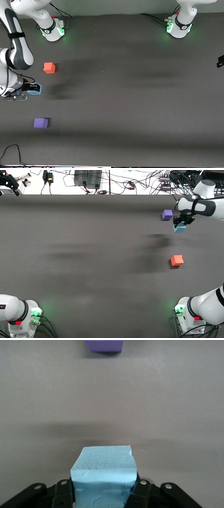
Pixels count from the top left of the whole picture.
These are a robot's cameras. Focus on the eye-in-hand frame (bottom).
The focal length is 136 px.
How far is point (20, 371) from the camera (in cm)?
26.6
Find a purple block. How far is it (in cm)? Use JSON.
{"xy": [104, 345], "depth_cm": 22.9}
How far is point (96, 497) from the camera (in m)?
0.123
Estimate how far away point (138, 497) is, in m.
0.089
